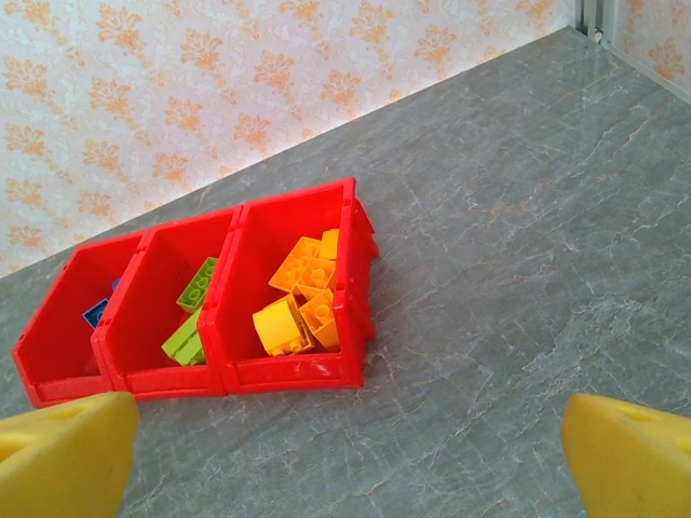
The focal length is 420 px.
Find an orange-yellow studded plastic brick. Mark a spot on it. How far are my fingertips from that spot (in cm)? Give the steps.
Where the fingertips would meet: at (351, 414), depth ≈ 9.3 cm
Orange-yellow studded plastic brick: at (308, 247), depth ≈ 42.6 cm
Forward = object depth − fingertip depth = 42.6 − 9.3 = 33.3 cm
Right of the fingertips ≈ -4.3 cm
Down from the fingertips ≈ -4.3 cm
Distance = √(forward² + right² + down²) = √(33.3² + (-4.3)² + (-4.3)²) = 33.9 cm
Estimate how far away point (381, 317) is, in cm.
37.7
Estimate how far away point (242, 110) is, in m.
0.599
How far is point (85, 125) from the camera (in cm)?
58.1
